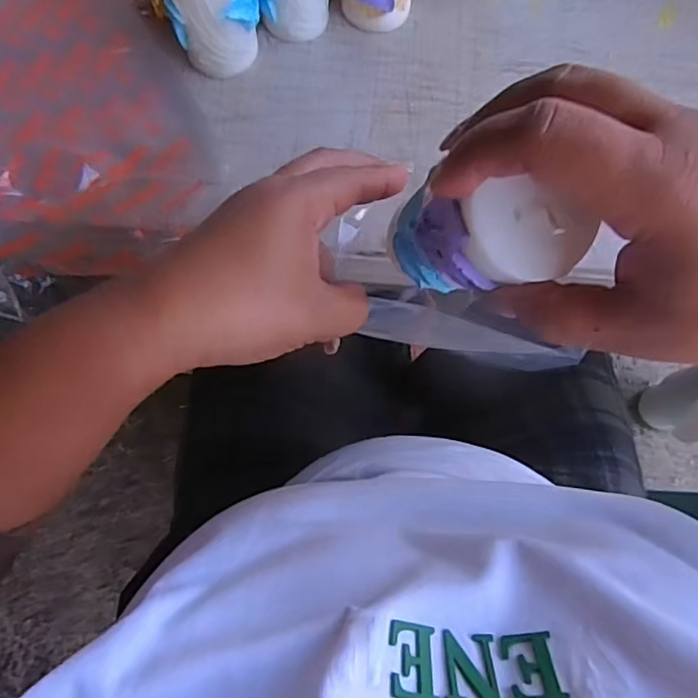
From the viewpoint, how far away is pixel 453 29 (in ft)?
1.318

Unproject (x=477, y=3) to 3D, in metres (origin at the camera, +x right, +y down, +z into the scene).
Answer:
(0.090, -0.239, 0.409)

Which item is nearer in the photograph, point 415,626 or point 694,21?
point 415,626

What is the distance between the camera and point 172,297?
20.6 centimetres

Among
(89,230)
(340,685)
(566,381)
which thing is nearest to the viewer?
(340,685)

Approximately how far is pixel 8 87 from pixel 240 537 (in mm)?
342

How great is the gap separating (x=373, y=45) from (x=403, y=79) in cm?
3.4

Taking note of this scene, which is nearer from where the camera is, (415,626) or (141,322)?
(415,626)

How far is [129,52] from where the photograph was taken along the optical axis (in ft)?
1.284

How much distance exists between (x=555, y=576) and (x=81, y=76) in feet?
1.326

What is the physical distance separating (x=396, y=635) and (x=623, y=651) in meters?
0.073

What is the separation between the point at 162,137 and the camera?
374 millimetres

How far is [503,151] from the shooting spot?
0.539ft

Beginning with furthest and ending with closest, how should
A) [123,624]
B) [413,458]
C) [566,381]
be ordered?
[566,381] → [413,458] → [123,624]

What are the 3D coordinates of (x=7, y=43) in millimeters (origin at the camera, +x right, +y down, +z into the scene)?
(-225, -200, 387)

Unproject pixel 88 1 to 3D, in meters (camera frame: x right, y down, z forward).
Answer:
(-0.175, -0.232, 0.396)

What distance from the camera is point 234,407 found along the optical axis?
0.480 metres

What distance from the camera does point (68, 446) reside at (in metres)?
0.232

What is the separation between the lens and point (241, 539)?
22.1 centimetres

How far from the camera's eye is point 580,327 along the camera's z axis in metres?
0.185

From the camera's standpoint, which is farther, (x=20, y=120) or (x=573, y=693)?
(x=20, y=120)

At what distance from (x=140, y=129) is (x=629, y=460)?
0.441m

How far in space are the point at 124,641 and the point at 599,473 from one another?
0.372 meters
